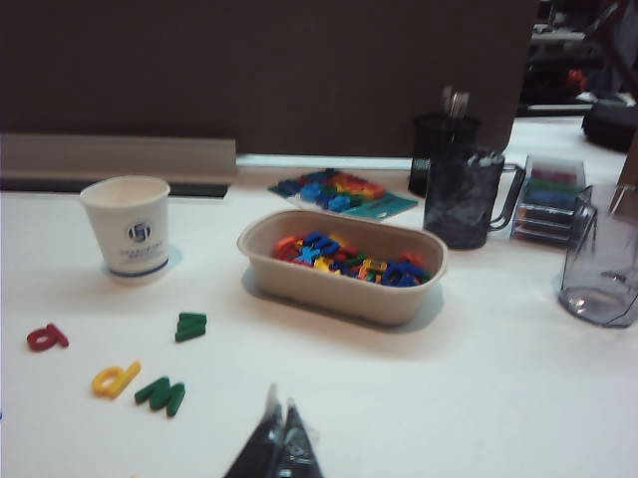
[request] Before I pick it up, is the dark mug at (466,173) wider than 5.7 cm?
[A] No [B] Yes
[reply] B
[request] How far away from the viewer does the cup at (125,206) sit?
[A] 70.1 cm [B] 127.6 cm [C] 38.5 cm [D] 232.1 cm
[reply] C
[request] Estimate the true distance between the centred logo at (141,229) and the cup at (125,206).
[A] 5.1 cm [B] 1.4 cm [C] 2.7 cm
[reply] C
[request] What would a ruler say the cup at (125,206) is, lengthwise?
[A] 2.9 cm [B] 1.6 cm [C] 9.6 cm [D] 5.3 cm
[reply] C
